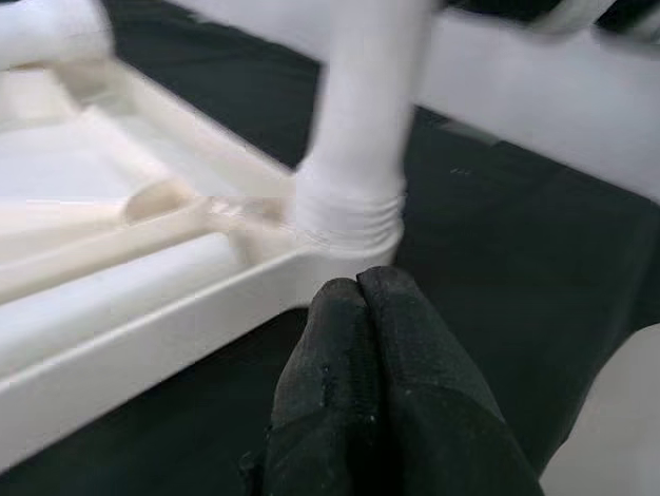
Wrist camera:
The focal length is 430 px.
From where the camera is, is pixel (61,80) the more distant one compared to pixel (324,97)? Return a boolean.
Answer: True
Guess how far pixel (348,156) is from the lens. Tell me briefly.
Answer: Somewhere near 18.0 centimeters.
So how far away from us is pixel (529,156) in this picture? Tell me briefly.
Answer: Approximately 42.7 centimeters.
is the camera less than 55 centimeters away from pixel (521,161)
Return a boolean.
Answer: True
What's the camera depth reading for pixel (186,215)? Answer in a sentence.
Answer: The depth is 20.7 centimeters.
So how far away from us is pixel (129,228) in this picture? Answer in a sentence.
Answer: It's roughly 18.9 centimeters from the lens.
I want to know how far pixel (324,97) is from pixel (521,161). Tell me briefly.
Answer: Around 30.4 centimeters, point to point.
